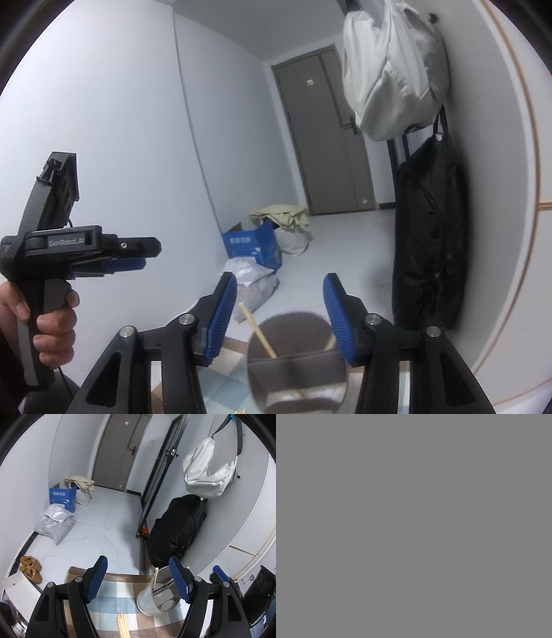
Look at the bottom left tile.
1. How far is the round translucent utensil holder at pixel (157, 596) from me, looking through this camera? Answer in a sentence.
The round translucent utensil holder at pixel (157, 596) appears at a camera distance of 258 mm.
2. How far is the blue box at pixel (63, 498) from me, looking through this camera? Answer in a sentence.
The blue box at pixel (63, 498) appears at a camera distance of 912 mm.
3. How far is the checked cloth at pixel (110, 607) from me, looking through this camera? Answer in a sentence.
The checked cloth at pixel (110, 607) appears at a camera distance of 276 mm.
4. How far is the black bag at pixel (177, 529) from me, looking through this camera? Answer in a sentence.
The black bag at pixel (177, 529) appears at a camera distance of 482 mm.
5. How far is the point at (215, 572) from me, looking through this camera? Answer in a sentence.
The point at (215, 572) appears at a camera distance of 143 mm.
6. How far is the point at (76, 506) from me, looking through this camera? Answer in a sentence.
The point at (76, 506) appears at a camera distance of 1348 mm.
